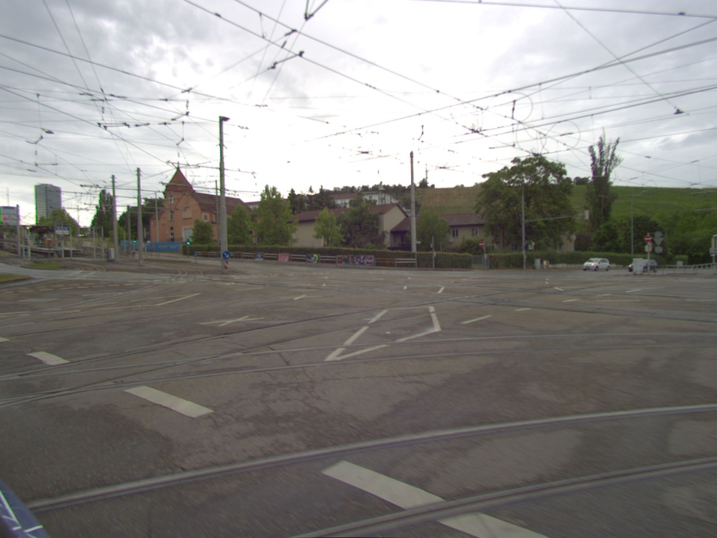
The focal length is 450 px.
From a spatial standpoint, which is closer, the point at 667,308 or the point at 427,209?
the point at 667,308

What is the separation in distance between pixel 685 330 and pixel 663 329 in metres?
0.41

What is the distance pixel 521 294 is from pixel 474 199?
5882cm

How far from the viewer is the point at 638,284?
1614cm

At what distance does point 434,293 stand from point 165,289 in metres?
6.19

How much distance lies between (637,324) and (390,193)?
227 ft

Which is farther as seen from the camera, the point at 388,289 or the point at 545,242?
the point at 545,242

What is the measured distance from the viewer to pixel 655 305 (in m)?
9.85

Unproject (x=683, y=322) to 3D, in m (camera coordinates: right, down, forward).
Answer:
(5.28, 0.85, 7.35)

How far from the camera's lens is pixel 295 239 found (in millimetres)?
54277

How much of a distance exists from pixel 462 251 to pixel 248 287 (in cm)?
4222

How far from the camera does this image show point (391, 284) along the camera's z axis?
13084mm

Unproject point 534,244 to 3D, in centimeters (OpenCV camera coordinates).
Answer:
(2666, -362, 6824)

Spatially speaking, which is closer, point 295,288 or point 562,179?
point 295,288

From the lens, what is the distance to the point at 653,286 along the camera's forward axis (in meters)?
15.4

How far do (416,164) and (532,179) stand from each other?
69.9ft

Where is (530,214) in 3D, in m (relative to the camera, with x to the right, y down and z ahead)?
(22.94, -6.99, 60.01)

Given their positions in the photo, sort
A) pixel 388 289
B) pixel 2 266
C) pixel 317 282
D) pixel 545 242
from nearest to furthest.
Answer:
pixel 388 289 < pixel 317 282 < pixel 2 266 < pixel 545 242

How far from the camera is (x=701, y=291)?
1386 centimetres

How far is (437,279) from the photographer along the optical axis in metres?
15.5

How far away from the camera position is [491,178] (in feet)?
204

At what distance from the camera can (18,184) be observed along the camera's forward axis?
5925cm

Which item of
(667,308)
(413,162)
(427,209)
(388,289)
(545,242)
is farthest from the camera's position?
(545,242)
